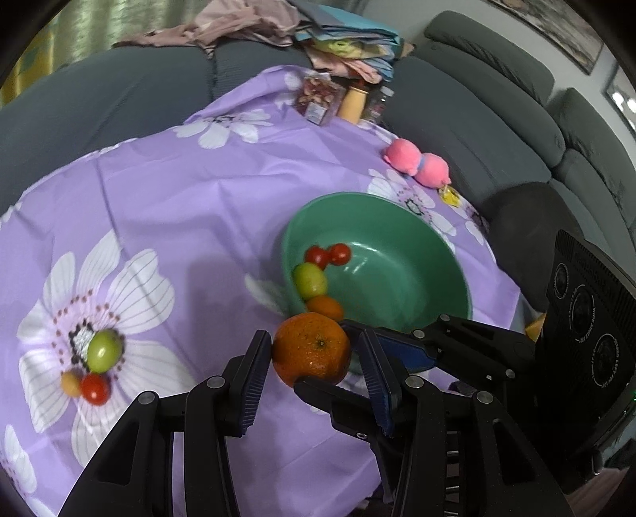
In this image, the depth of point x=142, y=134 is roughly 36.5 cm.
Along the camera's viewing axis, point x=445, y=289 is 27.0 cm out.
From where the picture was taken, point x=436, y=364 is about 12.6 cm away.
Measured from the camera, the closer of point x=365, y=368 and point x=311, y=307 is point x=365, y=368.
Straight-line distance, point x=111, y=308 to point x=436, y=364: 27.9 cm.
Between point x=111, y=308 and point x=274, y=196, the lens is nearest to point x=111, y=308.
